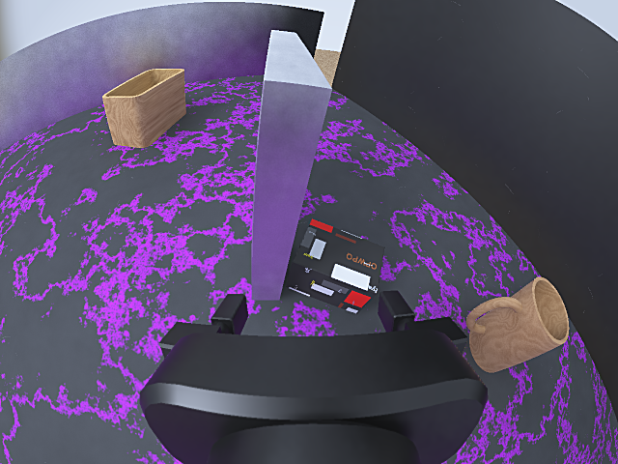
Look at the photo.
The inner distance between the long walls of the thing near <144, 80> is 78 mm.
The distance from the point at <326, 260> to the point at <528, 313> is 194 mm.
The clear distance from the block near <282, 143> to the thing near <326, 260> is 7 mm.
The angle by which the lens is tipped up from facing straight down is 41°.
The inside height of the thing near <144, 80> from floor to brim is 83 mm.
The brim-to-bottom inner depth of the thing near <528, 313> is 89 mm.
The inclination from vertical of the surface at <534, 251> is 0°.
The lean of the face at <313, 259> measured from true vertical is 90°.
